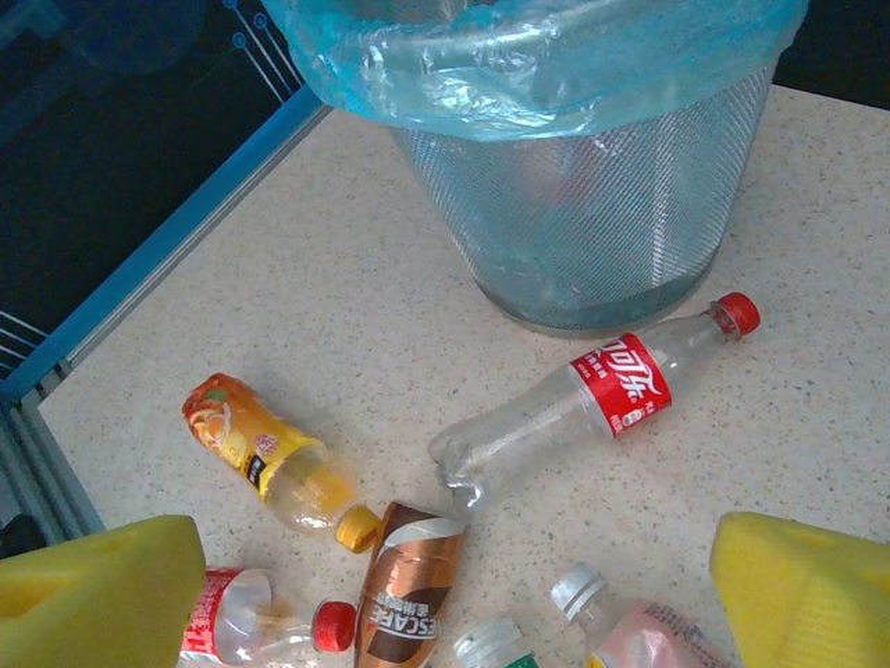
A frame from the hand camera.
the red label at (x=619, y=372) width estimate	4.4 cm
depth reading for the red label at (x=619, y=372)	35.1 cm
